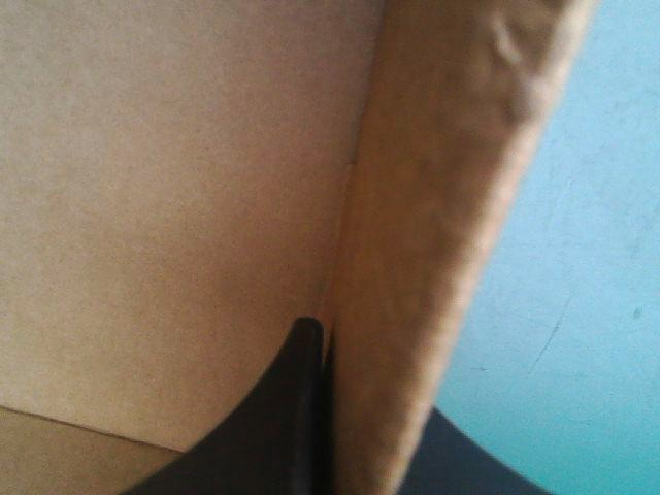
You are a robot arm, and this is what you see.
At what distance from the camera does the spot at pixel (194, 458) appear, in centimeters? 6.6 centimeters
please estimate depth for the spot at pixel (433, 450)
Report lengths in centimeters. 7.0 centimeters
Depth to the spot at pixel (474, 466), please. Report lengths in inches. 2.6 inches
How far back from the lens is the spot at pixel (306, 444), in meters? 0.073 meters
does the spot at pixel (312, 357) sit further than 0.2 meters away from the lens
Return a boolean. false
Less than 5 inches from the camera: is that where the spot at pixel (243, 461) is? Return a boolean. true
